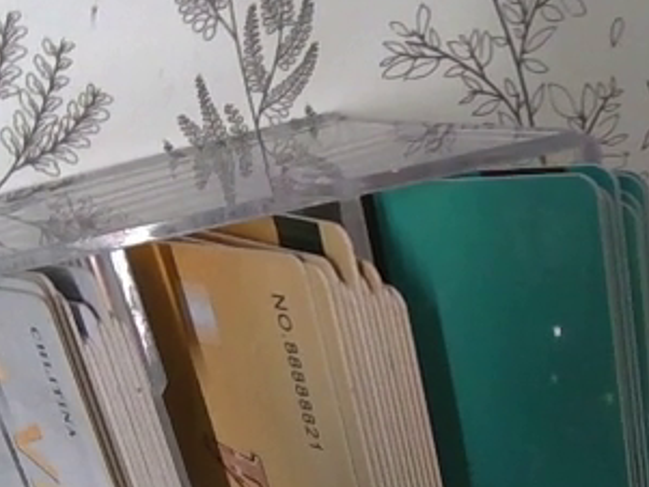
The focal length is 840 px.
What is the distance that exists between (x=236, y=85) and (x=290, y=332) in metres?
0.08

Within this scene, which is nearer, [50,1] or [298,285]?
[298,285]

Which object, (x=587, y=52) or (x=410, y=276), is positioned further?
(x=587, y=52)

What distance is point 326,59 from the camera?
168mm

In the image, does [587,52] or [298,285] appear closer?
[298,285]

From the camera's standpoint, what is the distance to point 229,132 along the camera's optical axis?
16.8 centimetres

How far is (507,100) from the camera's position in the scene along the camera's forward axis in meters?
0.18

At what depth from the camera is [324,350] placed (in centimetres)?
9.6

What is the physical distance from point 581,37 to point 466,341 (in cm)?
10.4

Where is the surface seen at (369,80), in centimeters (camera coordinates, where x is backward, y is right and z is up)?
(-17.0, 0.9, 3.2)

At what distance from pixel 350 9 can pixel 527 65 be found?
0.127ft

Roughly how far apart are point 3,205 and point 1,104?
0.02m

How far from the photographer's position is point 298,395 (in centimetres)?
10.0

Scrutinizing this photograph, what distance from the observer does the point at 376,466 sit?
0.10 metres

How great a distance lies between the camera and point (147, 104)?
0.16 metres

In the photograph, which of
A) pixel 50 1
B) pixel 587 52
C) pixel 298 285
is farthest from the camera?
pixel 587 52

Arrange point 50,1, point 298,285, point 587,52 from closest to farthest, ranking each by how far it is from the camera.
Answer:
1. point 298,285
2. point 50,1
3. point 587,52

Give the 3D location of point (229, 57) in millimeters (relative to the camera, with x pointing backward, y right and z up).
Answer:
(-165, -18, 35)

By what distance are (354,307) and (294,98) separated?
0.08 m

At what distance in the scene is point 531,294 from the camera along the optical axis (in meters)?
0.09

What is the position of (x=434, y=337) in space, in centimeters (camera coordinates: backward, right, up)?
(-9.7, 1.3, -1.1)

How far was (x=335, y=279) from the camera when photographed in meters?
0.09
